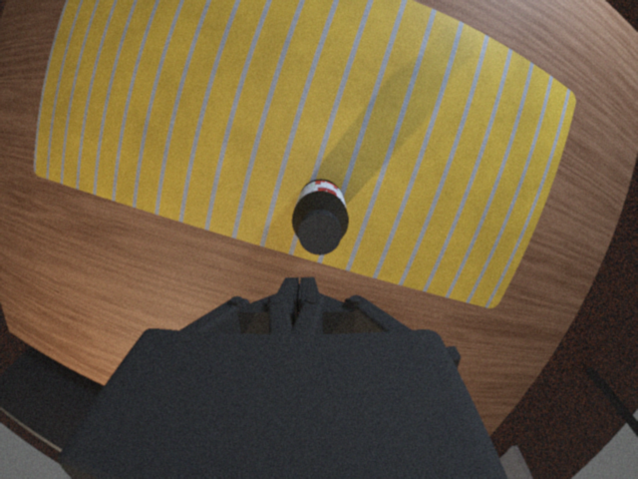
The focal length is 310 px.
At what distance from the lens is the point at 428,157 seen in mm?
300

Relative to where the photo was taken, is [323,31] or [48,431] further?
[48,431]

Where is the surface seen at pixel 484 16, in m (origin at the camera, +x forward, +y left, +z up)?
(0.244, -0.182, 0.244)

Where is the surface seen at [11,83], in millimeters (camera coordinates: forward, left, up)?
(255, 461, 234)

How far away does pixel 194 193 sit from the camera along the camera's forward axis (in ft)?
1.036

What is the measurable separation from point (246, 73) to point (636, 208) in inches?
85.55

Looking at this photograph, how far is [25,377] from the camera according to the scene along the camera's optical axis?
1.363ft

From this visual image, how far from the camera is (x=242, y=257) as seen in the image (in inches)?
13.41

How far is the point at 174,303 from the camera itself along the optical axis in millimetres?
364

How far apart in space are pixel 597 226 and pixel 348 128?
1.262 feet

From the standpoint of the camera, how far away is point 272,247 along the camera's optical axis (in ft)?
1.102

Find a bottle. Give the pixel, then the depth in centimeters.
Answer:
(320, 219), 20.9 centimeters

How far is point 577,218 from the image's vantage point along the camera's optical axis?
31.7 centimetres

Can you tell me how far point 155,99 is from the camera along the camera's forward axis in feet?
0.920

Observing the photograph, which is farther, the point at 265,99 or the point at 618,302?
the point at 618,302

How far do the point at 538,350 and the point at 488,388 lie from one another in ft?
0.338

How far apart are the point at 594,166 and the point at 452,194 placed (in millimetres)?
233

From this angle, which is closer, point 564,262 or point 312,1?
point 312,1
